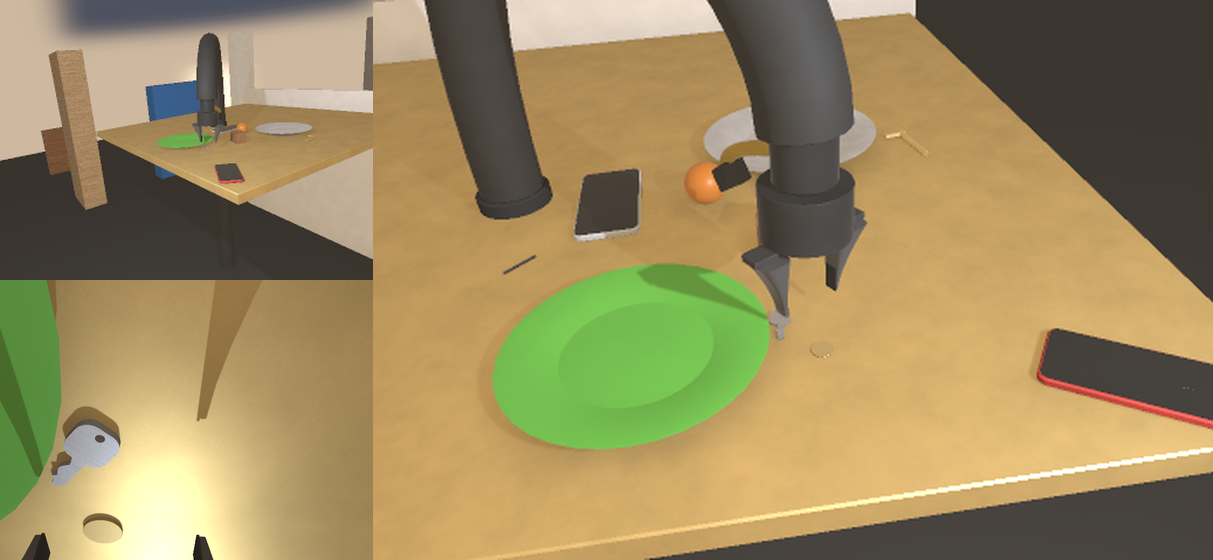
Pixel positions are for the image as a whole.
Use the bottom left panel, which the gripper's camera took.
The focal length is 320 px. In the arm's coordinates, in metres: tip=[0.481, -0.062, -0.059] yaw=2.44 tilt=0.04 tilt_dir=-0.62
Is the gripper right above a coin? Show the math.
Coin: at (102, 530)
Where the gripper would land: (128, 485)
Error right in the image ~ -0.013 m
Error up in the image ~ -0.032 m
Image right, in the arm's axes = (cos(yaw), sin(yaw)) = (cos(2.44), sin(2.44)) = (-0.764, 0.645)
Image up, in the arm's axes = (-sin(yaw), cos(yaw)) = (-0.645, -0.764)
Move = error right * image right + error up * image up = -0.013 * (-0.764, 0.645) + (-0.032) * (-0.645, -0.764) = (0.031, 0.016) m
Goal = tip + move = (0.481, -0.062) + (0.031, 0.016) = (0.512, -0.046) m
Length of the move = sqrt(0.031**2 + 0.016**2) = 0.035 m
Lined up (within 0.02 m)? 0.035 >= 0.02, so no
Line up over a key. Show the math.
Key: at (86, 449)
Where the gripper would land: (128, 485)
Error right in the image ~ -0.016 m
Error up in the image ~ 0.025 m
Image right, in the arm's axes = (cos(yaw), sin(yaw)) = (cos(2.44), sin(2.44)) = (-0.764, 0.645)
Image up, in the arm's axes = (-sin(yaw), cos(yaw)) = (-0.645, -0.764)
Move = error right * image right + error up * image up = -0.016 * (-0.764, 0.645) + 0.025 * (-0.645, -0.764) = (-0.004, -0.029) m
Goal = tip + move = (0.481, -0.062) + (-0.004, -0.029) = (0.477, -0.091) m
Length of the move = sqrt((-0.004)**2 + (-0.029)**2) = 0.029 m
Lined up already (within 0.02 m)? 0.029 >= 0.02, so no
